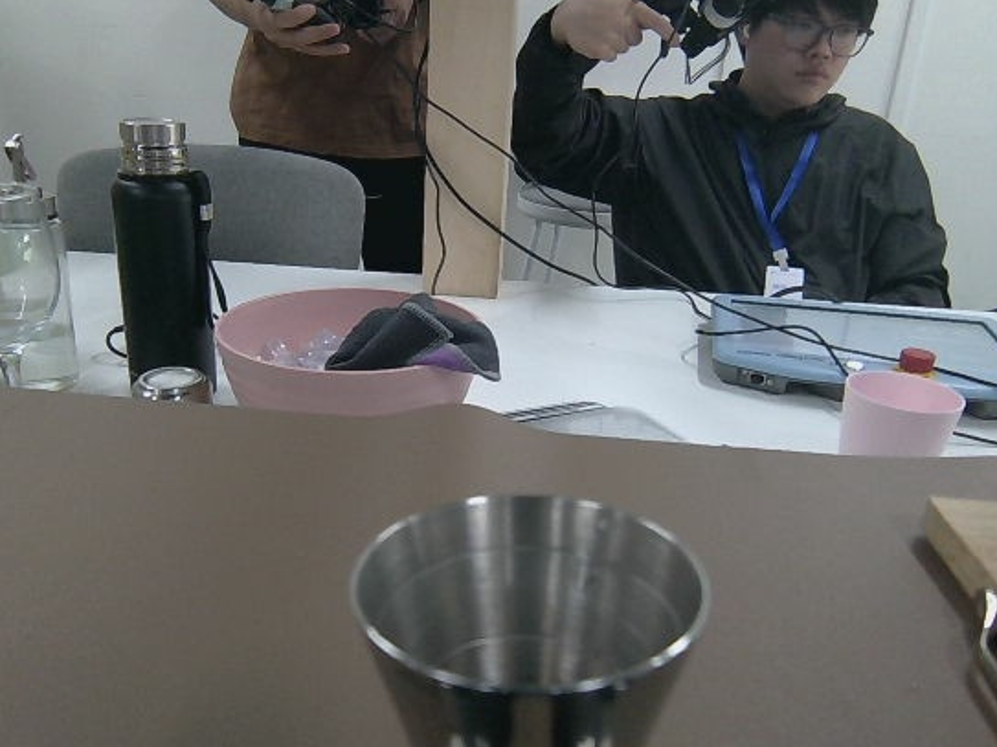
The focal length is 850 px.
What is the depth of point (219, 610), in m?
0.306
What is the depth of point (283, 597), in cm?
31.6
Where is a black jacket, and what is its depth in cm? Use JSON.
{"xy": [652, 156], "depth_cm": 129.1}
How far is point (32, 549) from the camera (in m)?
0.336
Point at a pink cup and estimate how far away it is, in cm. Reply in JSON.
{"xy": [898, 413], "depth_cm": 56.6}
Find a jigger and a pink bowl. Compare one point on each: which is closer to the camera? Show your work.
Jigger: pixel (531, 623), depth ≈ 13.7 cm
Pink bowl: pixel (294, 316), depth ≈ 69.3 cm
Comparison: 13.7 < 69.3
Closer to the camera: jigger
